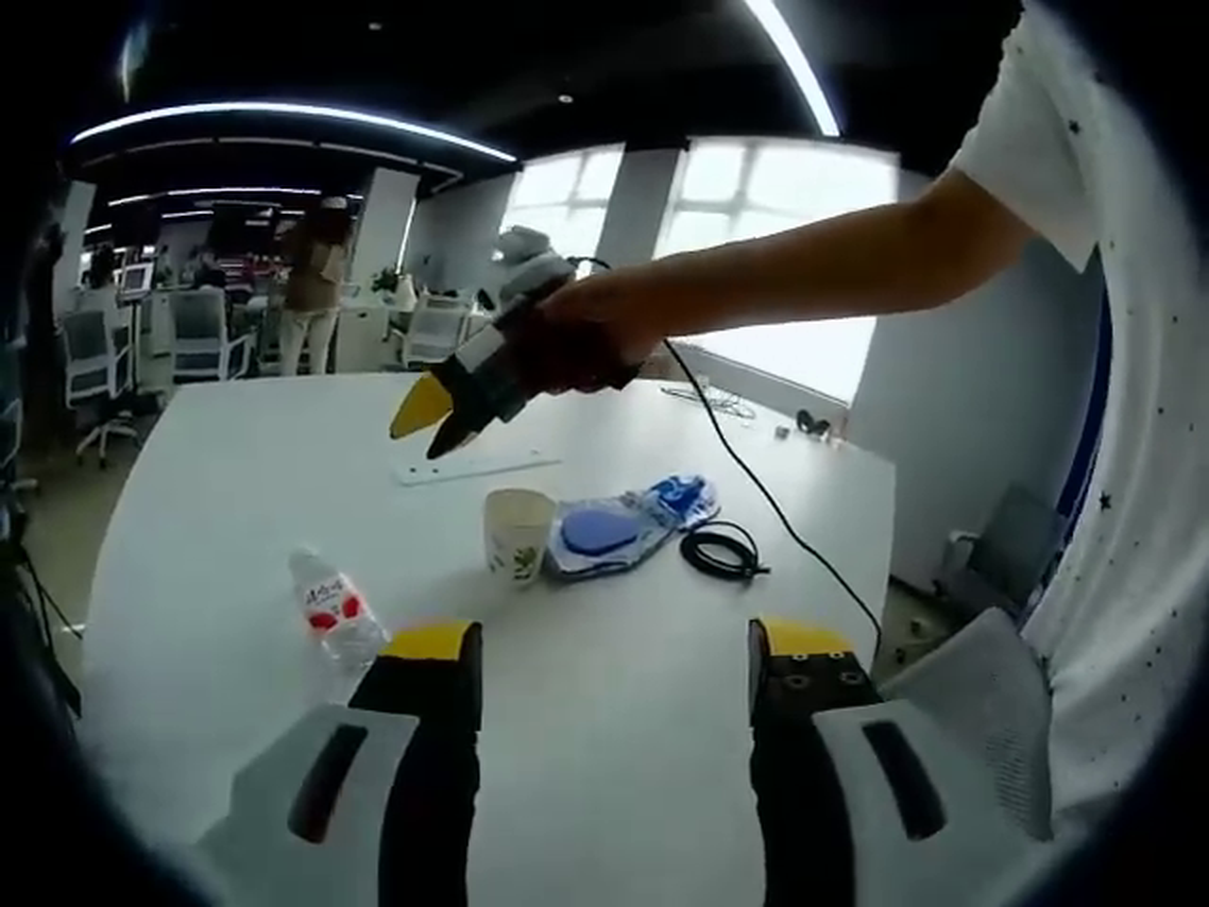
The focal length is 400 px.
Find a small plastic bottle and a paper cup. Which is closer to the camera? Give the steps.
Small plastic bottle: at (337, 613), depth ≈ 20.1 cm
Paper cup: at (514, 552), depth ≈ 34.1 cm
Comparison: 20.1 < 34.1
Closer: small plastic bottle
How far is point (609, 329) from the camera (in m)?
0.283
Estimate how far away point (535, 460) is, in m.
0.667
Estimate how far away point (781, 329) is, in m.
2.399
